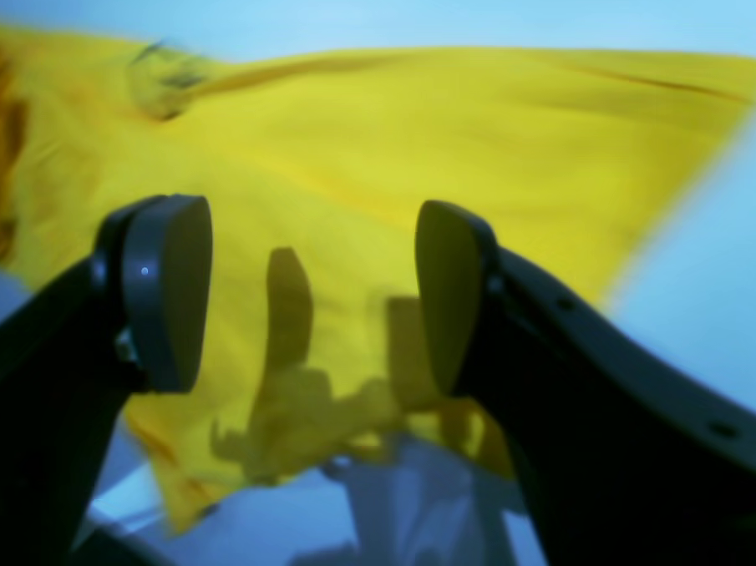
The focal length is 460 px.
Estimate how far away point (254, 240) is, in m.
0.221
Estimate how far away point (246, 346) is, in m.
0.225
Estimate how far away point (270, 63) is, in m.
0.213
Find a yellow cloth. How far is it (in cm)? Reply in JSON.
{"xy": [17, 133], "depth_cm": 27.1}
